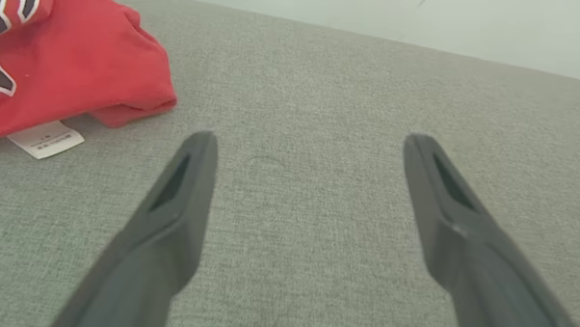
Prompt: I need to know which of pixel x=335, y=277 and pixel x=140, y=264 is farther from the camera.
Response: pixel x=335, y=277

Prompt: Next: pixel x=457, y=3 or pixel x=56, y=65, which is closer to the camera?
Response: pixel x=56, y=65

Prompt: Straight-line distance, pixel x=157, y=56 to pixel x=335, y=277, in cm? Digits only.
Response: 16.2

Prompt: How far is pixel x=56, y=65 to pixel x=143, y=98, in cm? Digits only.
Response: 4.7

